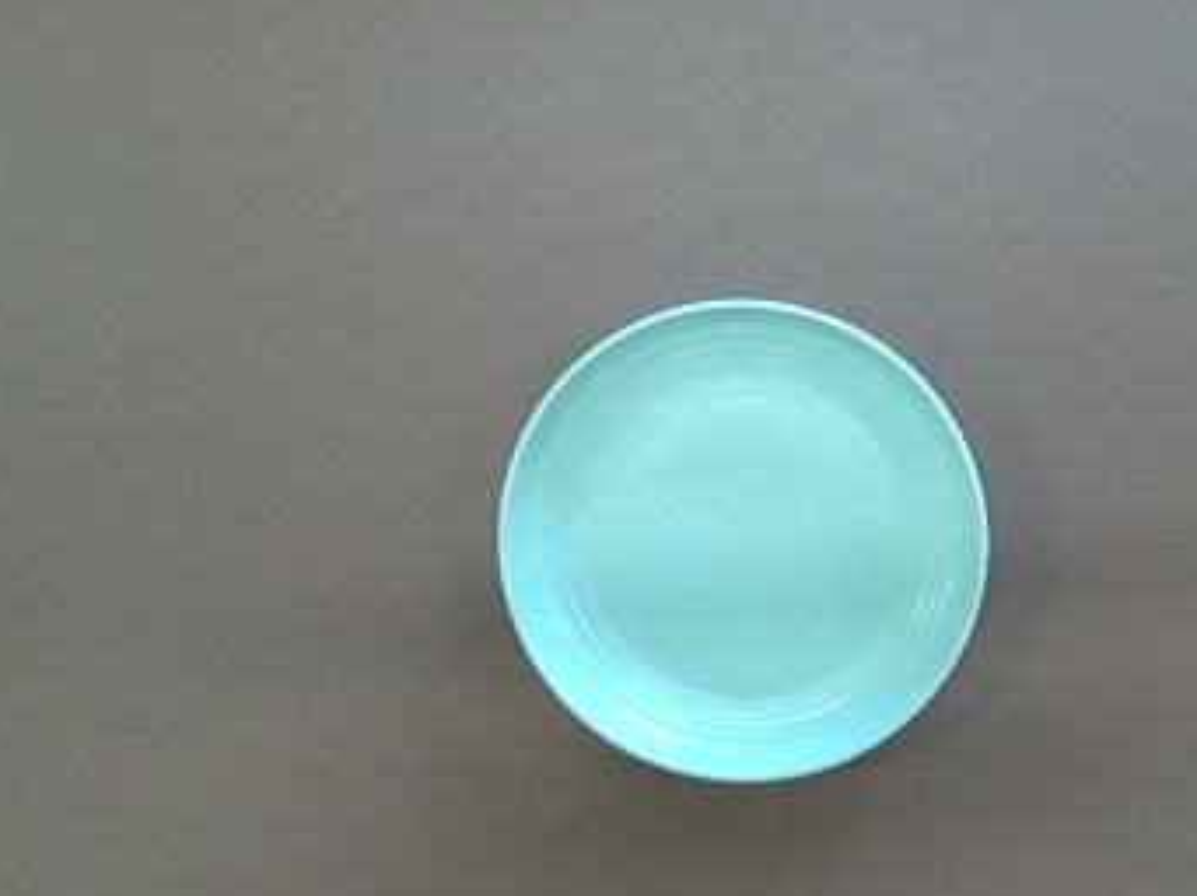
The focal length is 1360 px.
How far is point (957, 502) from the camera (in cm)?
54.7
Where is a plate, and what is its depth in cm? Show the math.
Location: (747, 540)
Edge pixels: (572, 369), (916, 713)
Apparent size = √((916 - 572)² + (713 - 369)²) = 486 px
Real size ≈ 19.8 cm
Depth = focal length · real size / apparent size = 1360 · 19.8 / 486 = 55.4 cm
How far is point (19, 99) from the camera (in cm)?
54.9
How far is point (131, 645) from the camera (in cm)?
58.8
